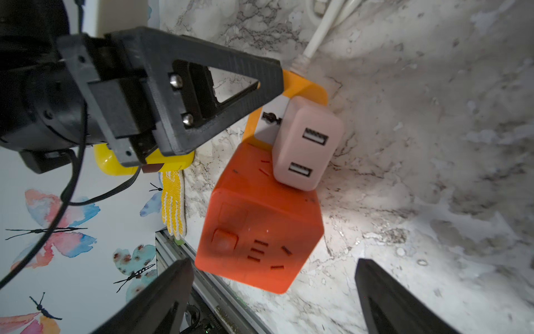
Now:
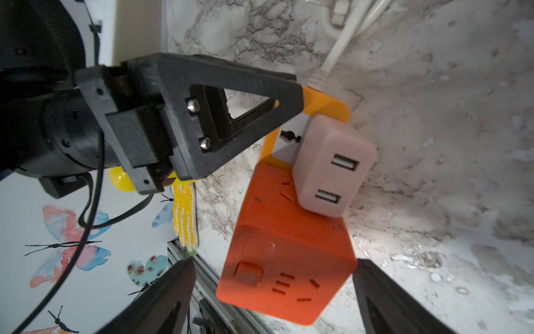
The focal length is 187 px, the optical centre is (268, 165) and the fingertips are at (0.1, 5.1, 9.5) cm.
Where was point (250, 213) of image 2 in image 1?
[226, 182]
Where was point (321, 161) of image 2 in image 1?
[294, 134]
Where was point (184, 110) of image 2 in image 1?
[167, 84]
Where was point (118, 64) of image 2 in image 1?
[102, 36]
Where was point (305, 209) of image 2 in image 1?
[280, 182]
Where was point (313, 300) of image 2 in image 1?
[285, 267]
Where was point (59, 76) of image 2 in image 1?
[42, 49]
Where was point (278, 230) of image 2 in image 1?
[253, 198]
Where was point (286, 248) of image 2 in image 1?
[260, 215]
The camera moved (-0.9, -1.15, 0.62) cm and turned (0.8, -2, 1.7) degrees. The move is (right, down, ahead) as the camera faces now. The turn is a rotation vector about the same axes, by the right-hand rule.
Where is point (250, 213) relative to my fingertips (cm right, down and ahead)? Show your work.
Match in image 1: (226, 182)
Lens distortion: small
Without the rotation = (226, 182) rotated by (-0.8, 2, -1.7) degrees = (233, 186)
Shift in y = 186 − 213 = -27 px
Pixels from centre = 186 − 165 = 21 px
Depth = (focal length × move down − pixels from centre × move ahead) / shift = (187 × (-1.15) − 21 × 0.62) / (-27) = (-215.05 − 13.02) / (-27) = -228.07 / (-27) = 8.4 cm
Right of the camera ≈ -0.8 cm
Down from the camera ≈ 2.0 cm
From the fingertips = (right, down, depth) − fingertips = (-0.8, 2.0, 8.4) − (0.1, 5.1, 9.5) = (-0.9, -3.1, -1.1) cm
Between the fingers? no
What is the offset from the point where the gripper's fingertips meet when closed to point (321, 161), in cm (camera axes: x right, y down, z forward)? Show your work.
Match in image 1: (294, 134)
Lens distortion: small
Without the rotation = (294, 134) rotated by (-0.8, 2, -1.7) degrees = (300, 136)
Shift in y = 136 − 161 = -25 px
Pixels from centre = 136 − 165 = -29 px
Depth = (focal length × move down − pixels from centre × move ahead) / shift = (187 × (-1.15) − (-29) × 0.62) / (-25) = (-215.05 − (-17.98)) / (-25) = -197.07 / (-25) = 7.9 cm
Right of the camera = (x − centre x) × depth / focal length = (321 − 268) × 7.9 / 187 = 2.2 cm
Down from the camera = (y − centre y) × depth / focal length = (161 − 165) × 7.9 / 187 = -0.2 cm
From the fingertips = (right, down, depth) − fingertips = (2.2, -0.2, 7.9) − (0.1, 5.1, 9.5) = (2.1, -5.3, -1.6) cm
Between the fingers? no
